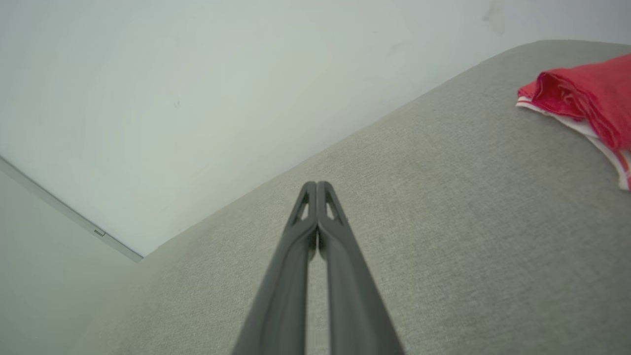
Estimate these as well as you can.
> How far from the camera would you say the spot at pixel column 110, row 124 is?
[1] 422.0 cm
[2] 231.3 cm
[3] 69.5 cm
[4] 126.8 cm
[3]
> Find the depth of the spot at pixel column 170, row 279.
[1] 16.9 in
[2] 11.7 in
[1]
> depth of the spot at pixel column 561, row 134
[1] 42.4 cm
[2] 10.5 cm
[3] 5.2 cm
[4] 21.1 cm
[4]
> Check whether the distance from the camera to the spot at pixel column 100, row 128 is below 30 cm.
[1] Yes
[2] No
[2]
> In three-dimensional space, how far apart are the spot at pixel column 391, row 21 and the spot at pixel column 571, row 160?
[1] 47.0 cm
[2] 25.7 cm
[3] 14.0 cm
[1]
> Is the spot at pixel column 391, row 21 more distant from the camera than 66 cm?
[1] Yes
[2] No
[2]
